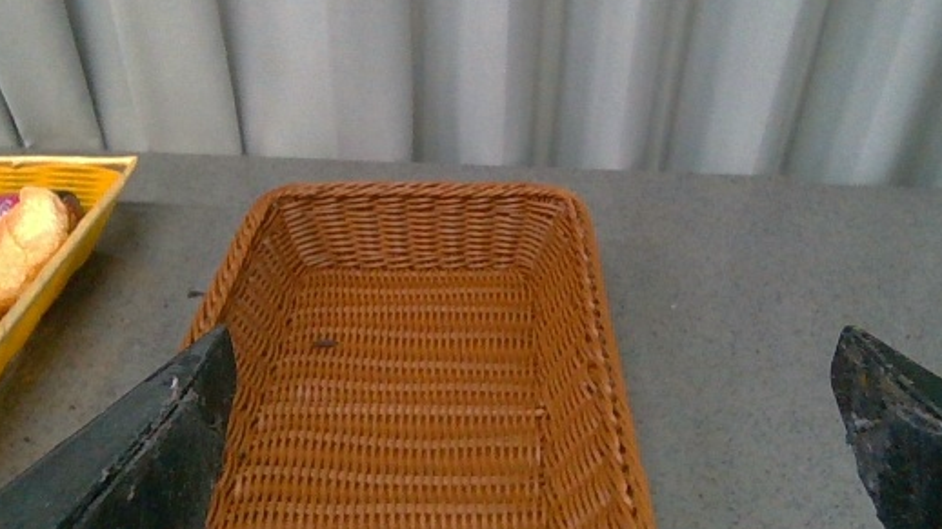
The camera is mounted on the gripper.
Question: Am I, at my fingertips, closer than 0.5m to the brown basket at (433,451)?
[a] No [b] Yes
Answer: [b] Yes

